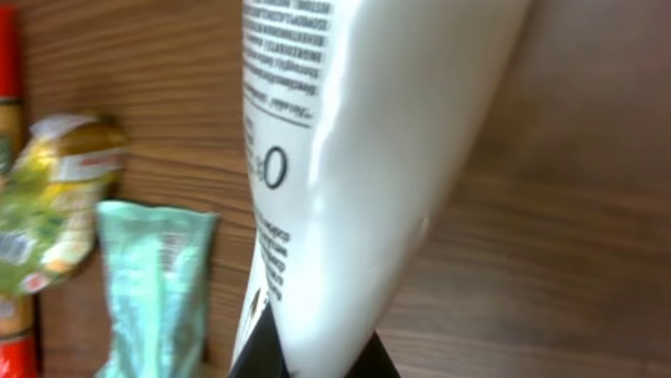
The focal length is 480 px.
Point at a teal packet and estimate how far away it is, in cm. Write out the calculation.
Position in the image: (157, 236)
Opposite edges: (108, 304), (205, 312)
Apparent span = sqrt((205 - 108)^2 + (312 - 304)^2) = 97 px
Actual span ≈ 6.1 cm
Depth = focal length * actual span / apparent span = 480 * 6.1 / 97 = 30.2 cm
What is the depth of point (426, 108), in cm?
6.4
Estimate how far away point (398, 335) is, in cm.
26.0
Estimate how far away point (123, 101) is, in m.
0.313
